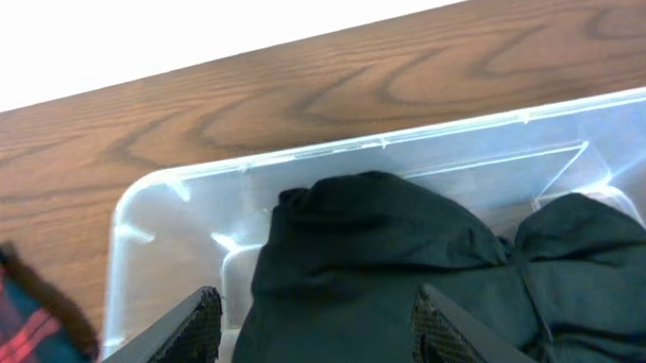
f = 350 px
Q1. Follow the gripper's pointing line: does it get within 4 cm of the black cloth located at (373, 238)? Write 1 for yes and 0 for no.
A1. 0

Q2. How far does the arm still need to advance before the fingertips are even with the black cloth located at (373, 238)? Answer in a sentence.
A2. For the fingertips to be even with the black cloth located at (373, 238), the arm must advance 4.3 in.

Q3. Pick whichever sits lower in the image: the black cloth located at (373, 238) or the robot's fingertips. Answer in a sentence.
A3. The robot's fingertips are lower in the image.

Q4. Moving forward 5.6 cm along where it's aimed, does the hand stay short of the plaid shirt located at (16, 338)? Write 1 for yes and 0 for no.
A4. 1

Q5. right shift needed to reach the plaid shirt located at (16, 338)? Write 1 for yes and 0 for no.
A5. 0

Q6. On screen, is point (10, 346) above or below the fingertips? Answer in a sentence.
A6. Point (10, 346) appears below the fingertips in the shot.

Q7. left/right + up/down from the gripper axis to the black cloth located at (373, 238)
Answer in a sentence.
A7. In the tool frame, pointing the fingers straight at the black cloth located at (373, 238) calls for a shift of 1.6 in to the right and 2.2 in down.

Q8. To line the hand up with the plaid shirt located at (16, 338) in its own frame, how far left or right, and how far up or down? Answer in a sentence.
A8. The sideways and vertical offset from the gripper's axis to the plaid shirt located at (16, 338) is 9.5 in to the left and 6.7 in down.

